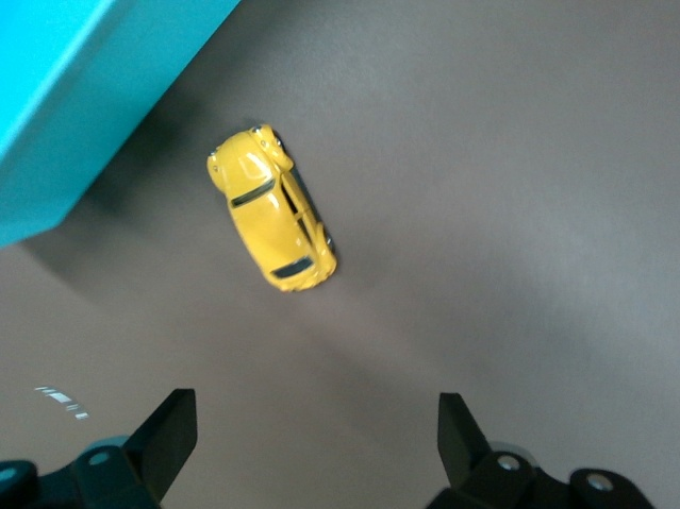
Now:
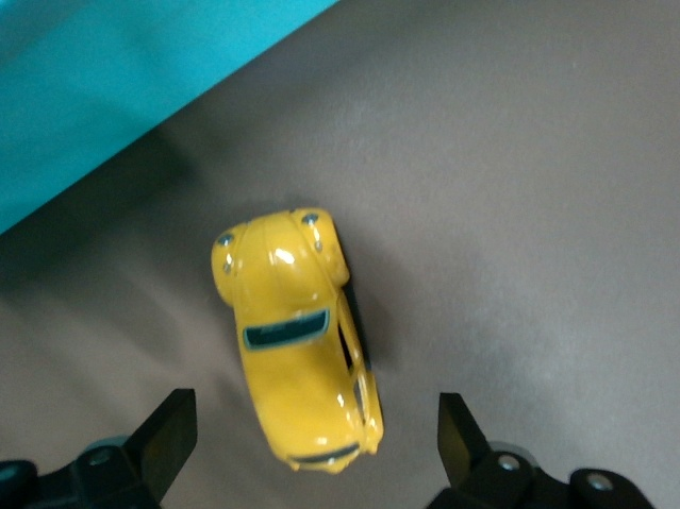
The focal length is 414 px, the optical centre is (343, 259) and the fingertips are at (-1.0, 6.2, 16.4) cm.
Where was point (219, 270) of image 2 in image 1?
[212, 170]
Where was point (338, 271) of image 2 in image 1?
[281, 158]
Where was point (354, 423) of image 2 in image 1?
[305, 246]
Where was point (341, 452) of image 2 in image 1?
[300, 260]
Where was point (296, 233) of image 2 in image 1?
[250, 138]
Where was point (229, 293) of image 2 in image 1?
[220, 184]
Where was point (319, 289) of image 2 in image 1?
[268, 168]
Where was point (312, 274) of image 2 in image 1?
[262, 159]
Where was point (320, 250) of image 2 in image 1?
[265, 145]
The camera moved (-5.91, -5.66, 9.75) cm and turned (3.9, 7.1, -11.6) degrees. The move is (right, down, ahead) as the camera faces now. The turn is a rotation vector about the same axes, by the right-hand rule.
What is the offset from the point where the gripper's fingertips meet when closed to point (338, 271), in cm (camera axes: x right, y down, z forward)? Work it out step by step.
Match in image 1: (281, 158)
Lens distortion: small
With the camera's turn undone = (281, 158) rotated by (-3.9, -7.1, 11.6) degrees = (248, 170)
Disparity in y = 170 - 271 = -101 px
Pixels from centre = 170 - 259 = -89 px
Depth = (focal length * move down - pixels from centre * move ahead) / disparity = (414 * (-5.66) - (-89) * 9.75) / (-101) = (-2343.24 - (-867.75)) / (-101) = -1475.49 / (-101) = 14.6 cm
Right of the camera = (x - centre x) * depth / focal length = (338 - 343) * 14.6 / 414 = -0.2 cm
Down from the camera = (y - centre y) * depth / focal length = (271 - 259) * 14.6 / 414 = 0.4 cm
Offset = (right, down, depth) - fingertips = (-0.2, 0.4, 14.6) - (-1.0, 6.2, 16.4) = (0.8, -5.8, -1.8) cm
Between the fingers? no
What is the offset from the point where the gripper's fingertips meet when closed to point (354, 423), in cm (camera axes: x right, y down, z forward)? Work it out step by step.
Match in image 1: (305, 246)
Lens distortion: small
With the camera's turn undone = (305, 246) rotated by (-3.9, -7.1, 11.6) degrees = (253, 261)
Disparity in y = 261 - 423 = -162 px
Pixels from centre = 261 - 259 = 2 px
Depth = (focal length * move down - pixels from centre * move ahead) / disparity = (414 * (-5.66) - 2 * 9.75) / (-162) = (-2343.24 - 19.5) / (-162) = -2362.74 / (-162) = 14.6 cm
Right of the camera = (x - centre x) * depth / focal length = (354 - 343) * 14.6 / 414 = 0.4 cm
Down from the camera = (y - centre y) * depth / focal length = (423 - 259) * 14.6 / 414 = 5.8 cm
Offset = (right, down, depth) - fingertips = (0.4, 5.8, 14.6) - (-1.0, 6.2, 16.4) = (1.4, -0.4, -1.8) cm
Between the fingers? yes
